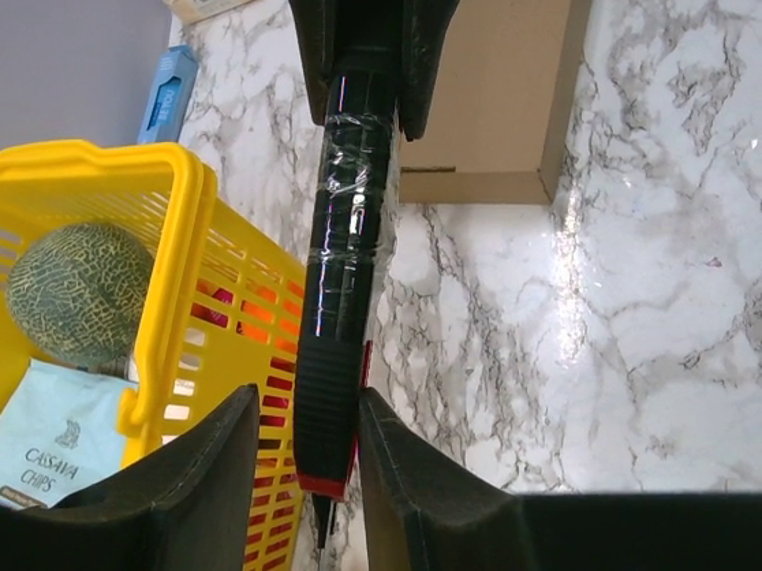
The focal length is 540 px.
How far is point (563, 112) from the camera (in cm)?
40.3
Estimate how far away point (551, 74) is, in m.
0.376
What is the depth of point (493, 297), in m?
0.434
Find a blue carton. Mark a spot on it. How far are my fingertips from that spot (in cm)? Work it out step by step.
Where the fingertips would meet: pixel (305, 399), depth ≈ 14.9 cm
Blue carton: pixel (178, 66), depth ≈ 65.7 cm
Forward = object depth - fingertip depth = 65.7 - 14.9 = 50.8 cm
Right of the fingertips ≈ -18.0 cm
Down from the fingertips ≈ -34.7 cm
Distance = sqrt(forward^2 + right^2 + down^2) = sqrt(50.8^2 + (-18.0)^2 + (-34.7)^2) = 64.1 cm
